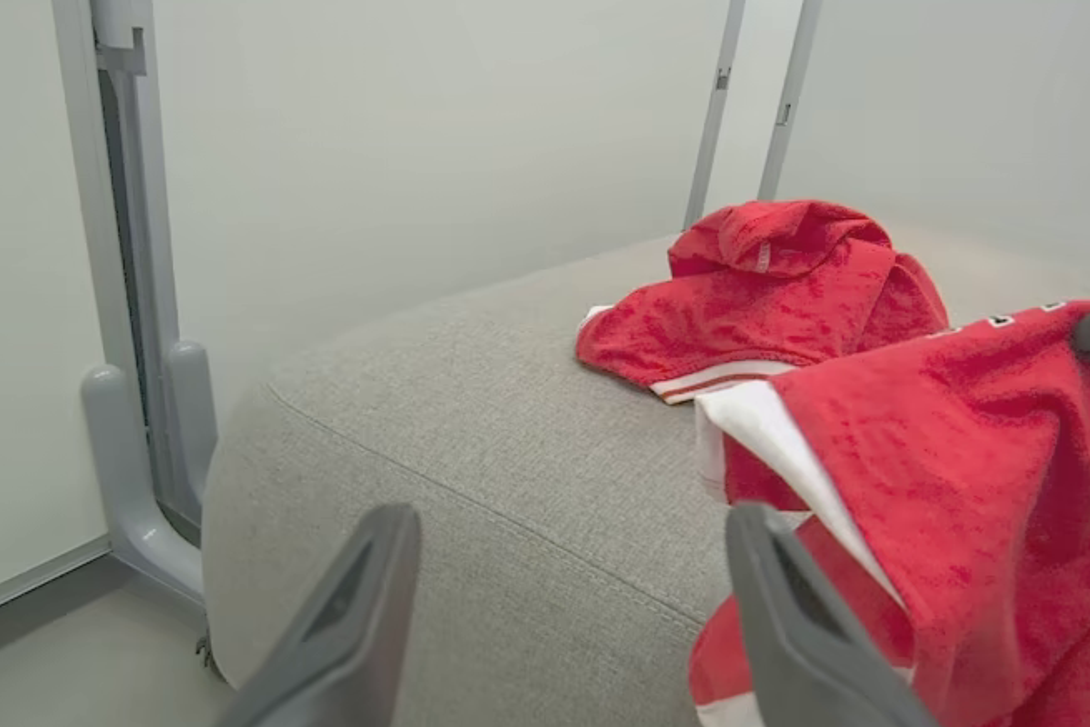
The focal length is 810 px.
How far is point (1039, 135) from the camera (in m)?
1.220
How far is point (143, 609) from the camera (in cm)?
77.9
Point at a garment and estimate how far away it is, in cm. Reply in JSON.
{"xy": [794, 290], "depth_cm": 43.7}
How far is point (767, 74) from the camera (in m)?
1.408
